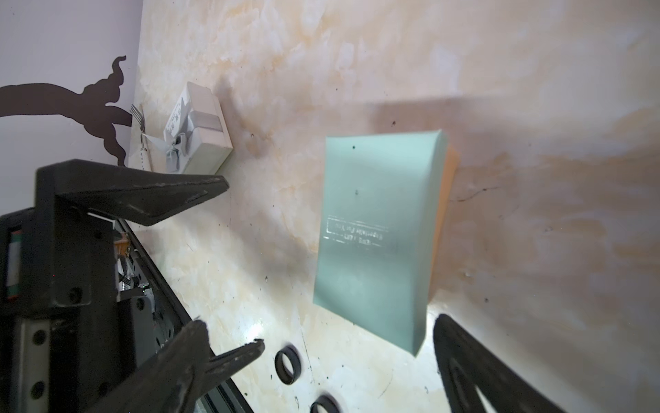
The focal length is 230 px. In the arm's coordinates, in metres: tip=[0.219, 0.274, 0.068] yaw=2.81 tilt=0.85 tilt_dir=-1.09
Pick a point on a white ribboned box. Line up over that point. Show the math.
White ribboned box: at (196, 118)
Spot straight below the gripper: (342, 319)
Gap right in the image: about -0.165 m
Gap up in the image: about 0.129 m
Image right, in the arm's axes = (cos(yaw), sin(yaw)) = (cos(2.81), sin(2.81)) = (-0.946, 0.326)
Image up, in the arm's axes = (-sin(yaw), cos(yaw)) = (-0.326, -0.946)
Move = gap right * image right + gap up * image up = -0.165 * (-0.946, 0.326) + 0.129 * (-0.326, -0.946) = (0.114, -0.176) m
Target = tip + move = (0.219, 0.274) + (0.114, -0.176) = (0.333, 0.098) m
Distance to move = sqrt(0.114^2 + (-0.176)^2) = 0.210 m
Lined up to begin with (within 0.02 m)? 0.210 >= 0.02, so no
